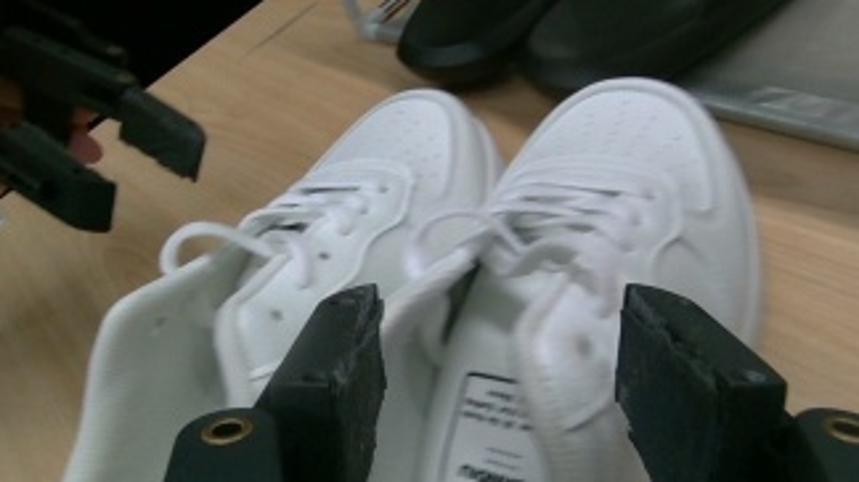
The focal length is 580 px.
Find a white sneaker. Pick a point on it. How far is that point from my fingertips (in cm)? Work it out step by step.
Where the fingertips would meet: pixel (500, 332), depth ≈ 11.2 cm
White sneaker: pixel (197, 335), depth ≈ 18.9 cm
Forward = object depth - fingertip depth = 18.9 - 11.2 = 7.7 cm
Right of the fingertips ≈ -9.4 cm
Down from the fingertips ≈ 0.5 cm
Total distance = sqrt(forward^2 + right^2 + down^2) = sqrt(7.7^2 + (-9.4)^2 + 0.5^2) = 12.2 cm
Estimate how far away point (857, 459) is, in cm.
6.3
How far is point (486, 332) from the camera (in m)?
0.16
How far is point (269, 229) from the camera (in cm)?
20.4
